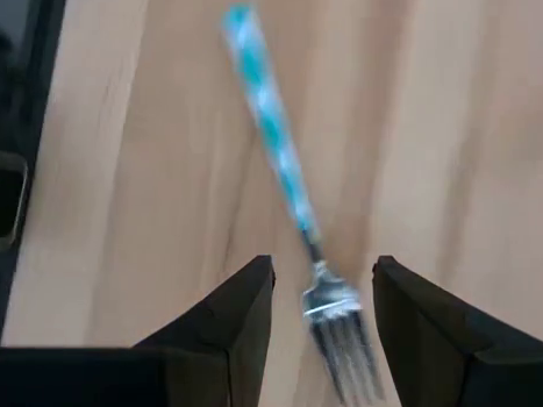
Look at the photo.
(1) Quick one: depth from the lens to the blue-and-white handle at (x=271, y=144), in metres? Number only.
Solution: 0.201
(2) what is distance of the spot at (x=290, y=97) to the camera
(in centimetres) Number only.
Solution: 20.4
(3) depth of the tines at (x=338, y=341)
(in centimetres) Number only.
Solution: 19.7
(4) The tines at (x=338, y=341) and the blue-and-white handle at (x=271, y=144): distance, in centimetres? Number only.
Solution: 11.0
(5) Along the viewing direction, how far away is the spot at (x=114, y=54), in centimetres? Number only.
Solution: 21.0
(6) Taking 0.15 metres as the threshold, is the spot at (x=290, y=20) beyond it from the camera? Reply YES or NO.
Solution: YES.
